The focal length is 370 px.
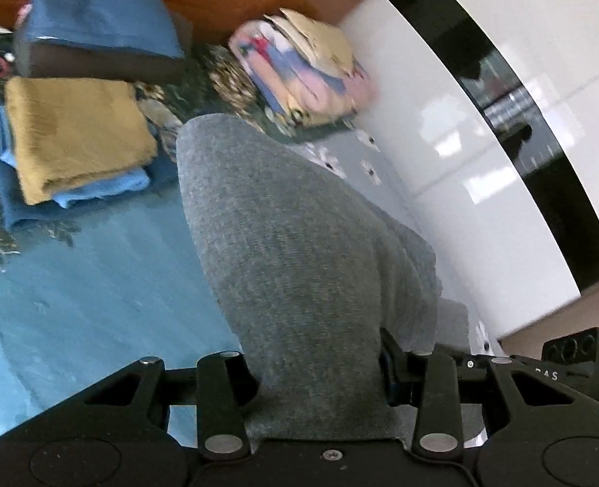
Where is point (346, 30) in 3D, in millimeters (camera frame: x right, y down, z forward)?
(240, -1202, 1804)

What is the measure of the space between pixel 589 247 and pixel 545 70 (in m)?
1.038

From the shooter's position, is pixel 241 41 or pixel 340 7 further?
pixel 340 7

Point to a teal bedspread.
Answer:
[81,292]

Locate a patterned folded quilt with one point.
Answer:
(303,66)

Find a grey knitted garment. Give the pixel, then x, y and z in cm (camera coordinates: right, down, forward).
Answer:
(288, 233), at (-0.3, -0.3, 11.9)

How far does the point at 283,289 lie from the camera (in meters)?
0.113

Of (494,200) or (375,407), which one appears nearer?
(375,407)

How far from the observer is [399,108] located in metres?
1.848

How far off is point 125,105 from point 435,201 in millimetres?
1740

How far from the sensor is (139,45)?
0.659 meters

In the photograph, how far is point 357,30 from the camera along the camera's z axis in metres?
1.785

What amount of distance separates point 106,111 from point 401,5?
1788mm

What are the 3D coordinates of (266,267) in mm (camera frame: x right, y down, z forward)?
(-10, 8, 115)

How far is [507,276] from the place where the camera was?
188.9cm

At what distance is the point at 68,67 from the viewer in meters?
0.538

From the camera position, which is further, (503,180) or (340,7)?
(503,180)

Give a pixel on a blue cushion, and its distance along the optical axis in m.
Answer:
(101, 21), 0.563 m

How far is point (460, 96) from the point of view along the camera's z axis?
1.699 m

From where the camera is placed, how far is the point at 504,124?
166.3 cm

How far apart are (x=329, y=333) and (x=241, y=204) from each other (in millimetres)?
51
